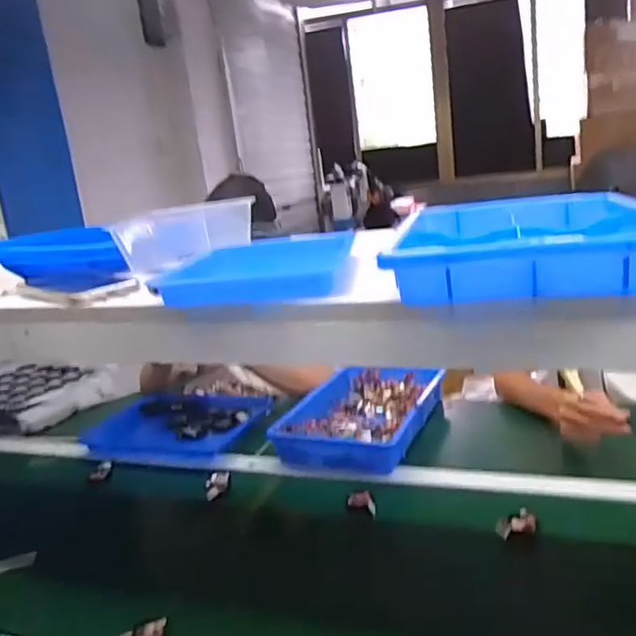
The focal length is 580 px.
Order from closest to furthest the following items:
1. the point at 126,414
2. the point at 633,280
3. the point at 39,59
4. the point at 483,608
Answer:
the point at 633,280, the point at 483,608, the point at 126,414, the point at 39,59

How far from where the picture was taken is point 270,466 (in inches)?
41.91

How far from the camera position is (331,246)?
76.9 centimetres

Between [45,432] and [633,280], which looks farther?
[45,432]

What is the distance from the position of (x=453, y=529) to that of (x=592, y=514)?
19.2 cm

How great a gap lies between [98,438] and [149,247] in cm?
64.4

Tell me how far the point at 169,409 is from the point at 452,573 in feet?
2.518

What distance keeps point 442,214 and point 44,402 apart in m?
1.046

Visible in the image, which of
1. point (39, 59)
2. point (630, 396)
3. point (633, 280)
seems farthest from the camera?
point (39, 59)

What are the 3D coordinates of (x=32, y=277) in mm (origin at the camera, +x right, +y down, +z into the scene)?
(-315, -47, 679)

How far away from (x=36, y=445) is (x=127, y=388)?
289 mm

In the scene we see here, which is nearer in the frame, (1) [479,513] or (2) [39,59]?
(1) [479,513]

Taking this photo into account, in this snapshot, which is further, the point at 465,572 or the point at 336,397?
the point at 336,397

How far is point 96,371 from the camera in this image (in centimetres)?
153.4

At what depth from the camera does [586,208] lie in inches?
23.74

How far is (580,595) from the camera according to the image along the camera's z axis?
0.746m

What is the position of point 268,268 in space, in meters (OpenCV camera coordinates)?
(-0.057, -0.060, 0.705)

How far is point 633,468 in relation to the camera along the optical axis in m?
1.074

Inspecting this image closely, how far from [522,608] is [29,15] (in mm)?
2298

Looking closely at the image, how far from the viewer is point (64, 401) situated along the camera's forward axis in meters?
1.356

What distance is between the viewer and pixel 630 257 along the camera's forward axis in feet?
1.211

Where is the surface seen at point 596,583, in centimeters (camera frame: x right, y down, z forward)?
(36.4, 34.5, 74.6)

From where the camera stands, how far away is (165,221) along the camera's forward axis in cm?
74.3
